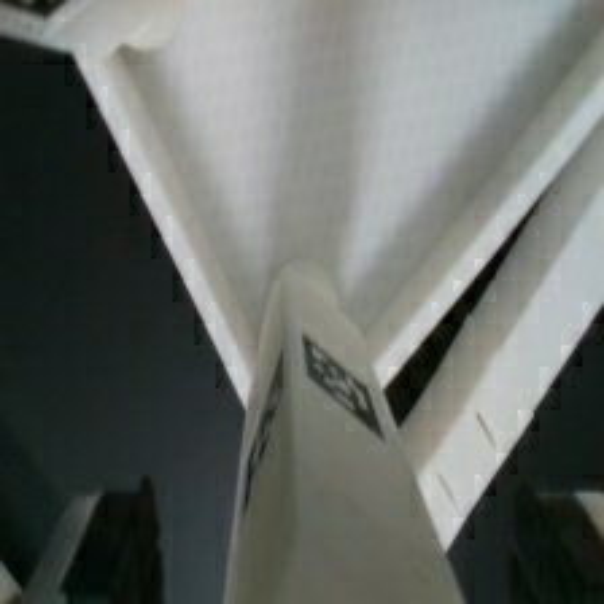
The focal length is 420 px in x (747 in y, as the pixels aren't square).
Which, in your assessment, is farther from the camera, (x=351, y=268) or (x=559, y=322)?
(x=351, y=268)

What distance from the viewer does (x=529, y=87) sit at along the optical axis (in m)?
0.175

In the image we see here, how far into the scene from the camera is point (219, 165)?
178 millimetres

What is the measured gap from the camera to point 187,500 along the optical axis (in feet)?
0.651

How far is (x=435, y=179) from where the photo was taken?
0.589 feet

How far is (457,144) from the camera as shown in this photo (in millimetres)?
178

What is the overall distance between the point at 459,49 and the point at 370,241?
0.056 meters

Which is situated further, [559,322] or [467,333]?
[467,333]

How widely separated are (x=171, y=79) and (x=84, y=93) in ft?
0.117

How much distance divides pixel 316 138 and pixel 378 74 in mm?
29

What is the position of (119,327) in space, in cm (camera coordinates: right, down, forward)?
(-8.2, 0.8, 18.7)

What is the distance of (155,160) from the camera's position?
0.547 ft

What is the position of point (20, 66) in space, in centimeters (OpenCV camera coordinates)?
(-11.7, -5.3, 17.3)

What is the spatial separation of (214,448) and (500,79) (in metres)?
0.152

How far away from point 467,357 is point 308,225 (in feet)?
0.237

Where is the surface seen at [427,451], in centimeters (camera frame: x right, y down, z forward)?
(4.8, 3.5, 17.0)

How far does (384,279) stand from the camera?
0.185 metres

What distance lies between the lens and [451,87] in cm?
17.5

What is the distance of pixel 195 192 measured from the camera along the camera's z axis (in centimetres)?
17.8

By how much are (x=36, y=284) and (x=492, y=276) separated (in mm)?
197

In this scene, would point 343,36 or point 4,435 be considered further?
point 4,435
